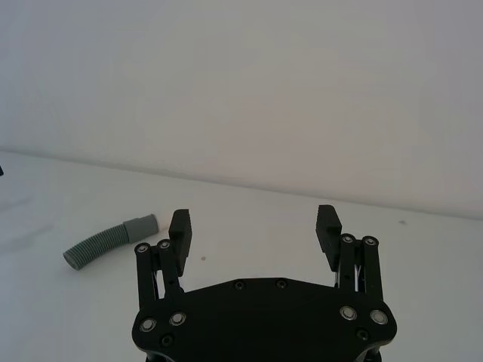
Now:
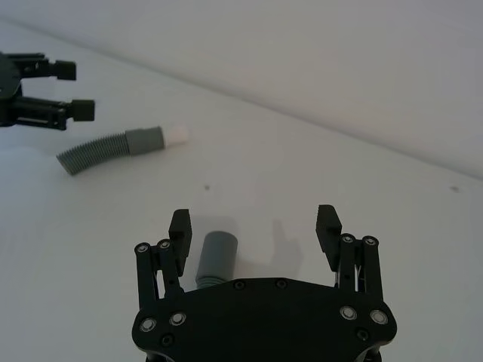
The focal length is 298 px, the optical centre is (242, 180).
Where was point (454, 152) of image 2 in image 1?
[392, 195]
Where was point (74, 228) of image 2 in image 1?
[86, 317]
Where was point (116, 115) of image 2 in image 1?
[108, 211]
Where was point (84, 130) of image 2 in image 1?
[80, 228]
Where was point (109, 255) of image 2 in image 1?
[125, 335]
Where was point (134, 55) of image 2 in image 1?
[115, 159]
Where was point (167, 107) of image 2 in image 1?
[152, 198]
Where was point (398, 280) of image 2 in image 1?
hidden
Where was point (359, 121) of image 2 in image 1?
[315, 184]
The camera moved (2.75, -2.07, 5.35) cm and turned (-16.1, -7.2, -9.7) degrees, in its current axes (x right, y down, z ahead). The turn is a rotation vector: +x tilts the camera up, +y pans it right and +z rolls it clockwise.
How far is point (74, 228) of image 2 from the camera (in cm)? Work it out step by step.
In image 1: (86, 317)
Lens distortion: small
With the camera's turn undone = (86, 317) rotated by (16.1, 7.2, 9.7) degrees = (128, 200)
Parallax in x = 128 − 74 = 54 px
Pixels from centre = 128 − 242 = -114 px
Depth = (focal length × move right − pixels from centre × move ahead) / parallax = (298 × 2.75 − (-114) × 5.35) / 54 = (819.5 − (-609.9)) / 54 = 1429.4 / 54 = 26.5 cm
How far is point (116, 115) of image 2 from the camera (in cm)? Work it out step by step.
In image 1: (108, 211)
Lens distortion: small
With the camera's turn undone = (108, 211) rotated by (16.1, 7.2, 9.7) degrees = (153, 108)
Parallax in x = 153 − 116 = 37 px
Pixels from centre = 153 − 242 = -89 px
Depth = (focal length × move right − pixels from centre × move ahead) / parallax = (298 × 2.75 − (-89) × 5.35) / 37 = (819.5 − (-476.15)) / 37 = 1295.65 / 37 = 35.0 cm
